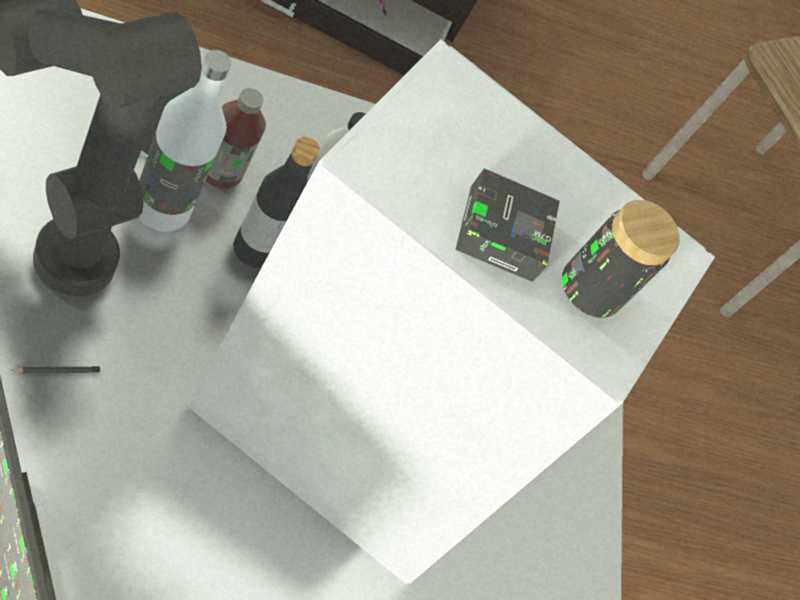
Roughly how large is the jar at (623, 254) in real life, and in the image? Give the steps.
Physical span ≈ 11.6 cm
Edges: (574, 304), (666, 212)
Span in the image = √((666 − 574)² + (304 − 212)²) = 130 px
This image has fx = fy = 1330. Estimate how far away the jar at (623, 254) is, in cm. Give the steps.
Depth = focal length × physical span ÷ span in the image = 1330 × 11.6 ÷ 130 = 118.7 cm
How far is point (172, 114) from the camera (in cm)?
152.8
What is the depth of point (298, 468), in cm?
153.4
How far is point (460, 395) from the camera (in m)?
1.271
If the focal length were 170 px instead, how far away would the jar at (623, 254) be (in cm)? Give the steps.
Depth = focal length × physical span ÷ span in the image = 170 × 11.6 ÷ 130 = 15.2 cm
